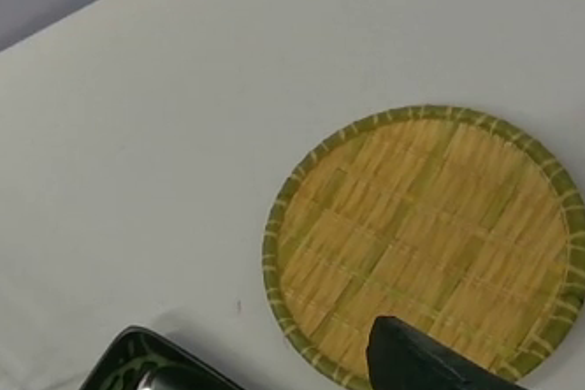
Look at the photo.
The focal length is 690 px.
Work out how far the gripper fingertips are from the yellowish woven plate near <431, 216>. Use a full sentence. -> The straight-line distance between the gripper tips and the yellowish woven plate near <431, 216> is 29.2 centimeters.
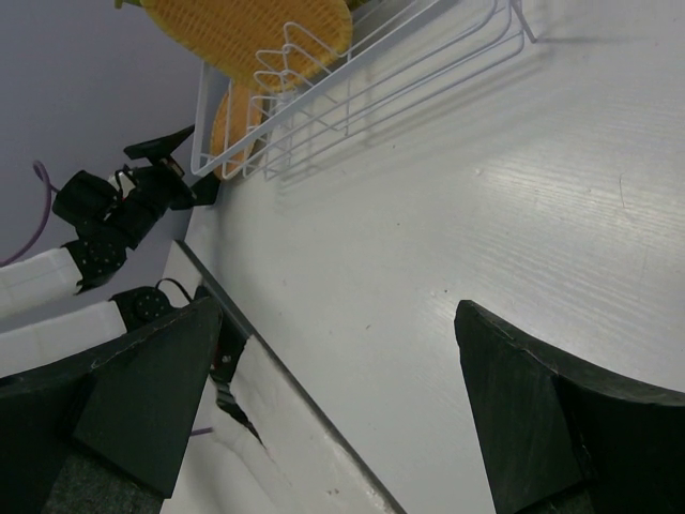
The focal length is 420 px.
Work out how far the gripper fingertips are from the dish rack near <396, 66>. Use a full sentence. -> The straight-line distance between the gripper tips and the dish rack near <396, 66> is 35.0 centimeters.
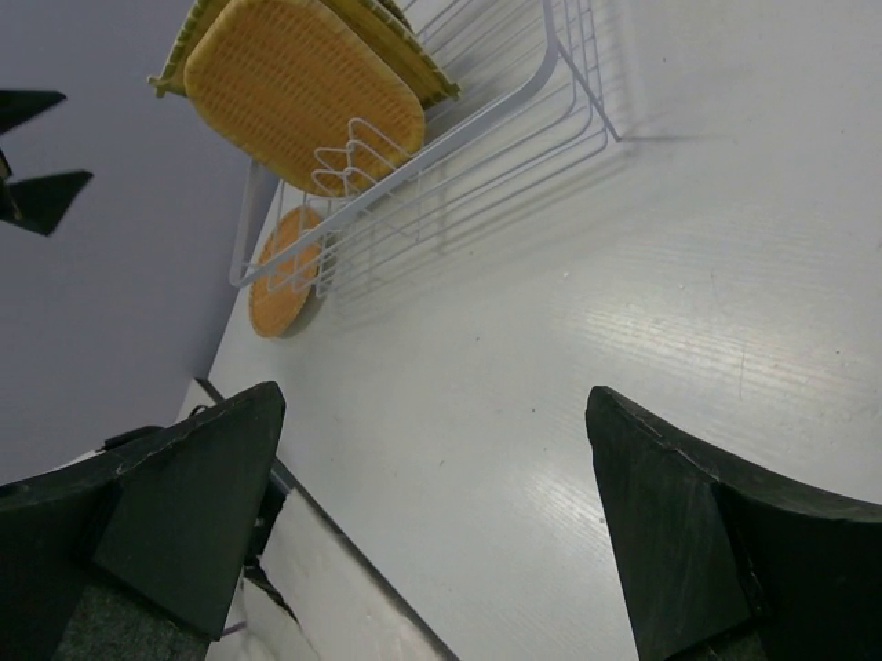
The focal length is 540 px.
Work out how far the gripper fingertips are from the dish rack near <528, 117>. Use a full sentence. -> The straight-line distance between the gripper tips and the dish rack near <528, 117> is 37.2 centimeters.
